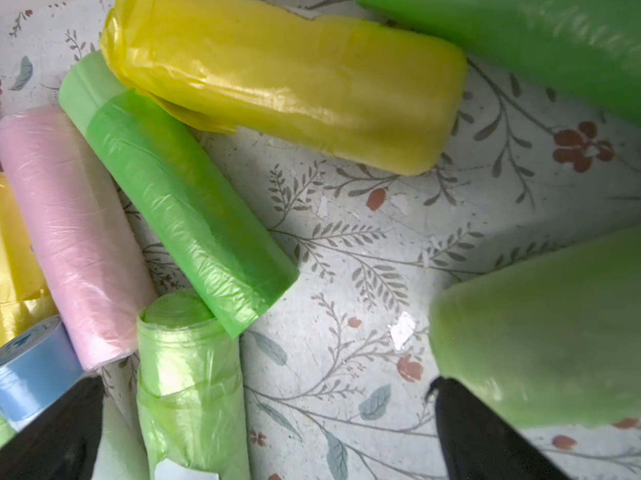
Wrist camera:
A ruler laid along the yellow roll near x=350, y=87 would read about 14.4 cm.
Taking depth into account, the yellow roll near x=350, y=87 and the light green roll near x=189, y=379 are 14.1 cm apart.
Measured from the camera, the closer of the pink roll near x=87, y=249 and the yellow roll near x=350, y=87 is the yellow roll.
